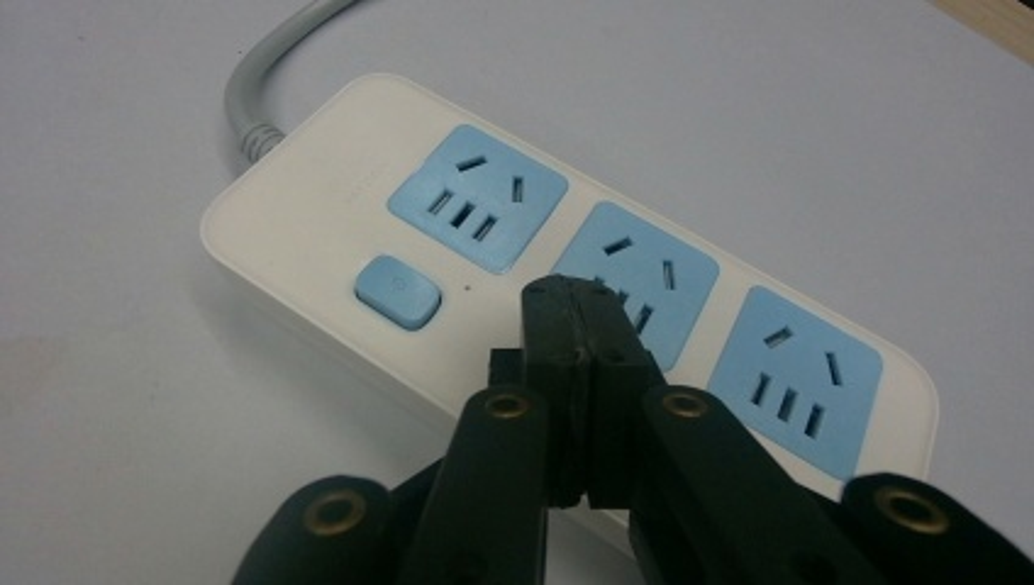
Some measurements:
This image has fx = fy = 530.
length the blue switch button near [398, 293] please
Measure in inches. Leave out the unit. 0.7
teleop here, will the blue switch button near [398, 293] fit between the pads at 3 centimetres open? Yes.
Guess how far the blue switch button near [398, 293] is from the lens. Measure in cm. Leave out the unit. 11.4
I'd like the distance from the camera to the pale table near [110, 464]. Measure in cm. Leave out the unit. 12.0
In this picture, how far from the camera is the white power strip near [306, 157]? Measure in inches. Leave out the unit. 5.1
